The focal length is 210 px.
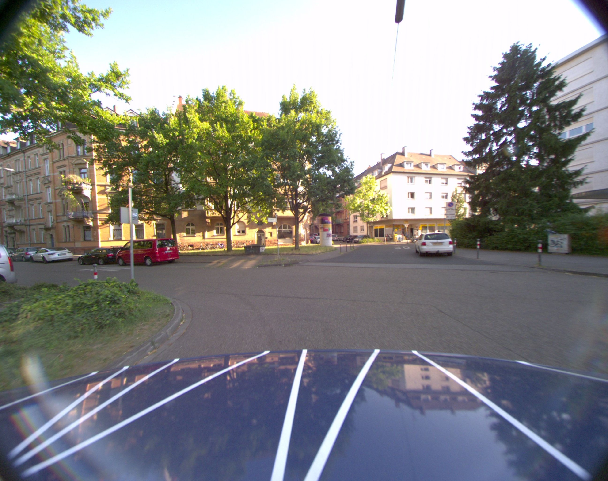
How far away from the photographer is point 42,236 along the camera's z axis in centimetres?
3155

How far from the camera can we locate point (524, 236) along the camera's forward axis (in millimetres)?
13271

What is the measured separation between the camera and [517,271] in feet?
27.1

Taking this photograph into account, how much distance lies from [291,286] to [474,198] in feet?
55.8

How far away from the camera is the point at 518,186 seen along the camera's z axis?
13.8 m

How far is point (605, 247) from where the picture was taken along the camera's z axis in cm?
1096

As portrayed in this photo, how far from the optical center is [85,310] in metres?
3.65

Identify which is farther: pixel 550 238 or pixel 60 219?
pixel 60 219

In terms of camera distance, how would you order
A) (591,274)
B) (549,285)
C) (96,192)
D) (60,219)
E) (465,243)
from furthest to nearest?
1. (60,219)
2. (96,192)
3. (465,243)
4. (591,274)
5. (549,285)

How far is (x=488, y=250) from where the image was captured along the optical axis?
47.6 feet

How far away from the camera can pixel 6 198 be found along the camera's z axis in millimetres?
32371

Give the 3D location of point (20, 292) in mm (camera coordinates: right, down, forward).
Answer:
(-9084, 1582, 6808)

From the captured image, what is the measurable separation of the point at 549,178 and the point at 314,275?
16903 mm

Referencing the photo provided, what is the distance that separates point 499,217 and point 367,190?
21677 millimetres

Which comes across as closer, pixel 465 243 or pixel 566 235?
pixel 566 235

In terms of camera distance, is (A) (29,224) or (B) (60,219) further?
(A) (29,224)

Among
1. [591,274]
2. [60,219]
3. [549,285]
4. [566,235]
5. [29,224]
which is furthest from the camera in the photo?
[29,224]

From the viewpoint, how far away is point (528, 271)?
8068mm

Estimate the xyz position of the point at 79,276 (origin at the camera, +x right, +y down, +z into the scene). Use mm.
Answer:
(-12558, 1883, 11881)

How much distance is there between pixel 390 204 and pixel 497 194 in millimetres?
23519

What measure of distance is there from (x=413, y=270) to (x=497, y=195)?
38.2 ft

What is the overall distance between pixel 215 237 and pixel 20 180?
32.0 metres

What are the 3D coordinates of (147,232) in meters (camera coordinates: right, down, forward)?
(-21.37, -1.35, 28.99)
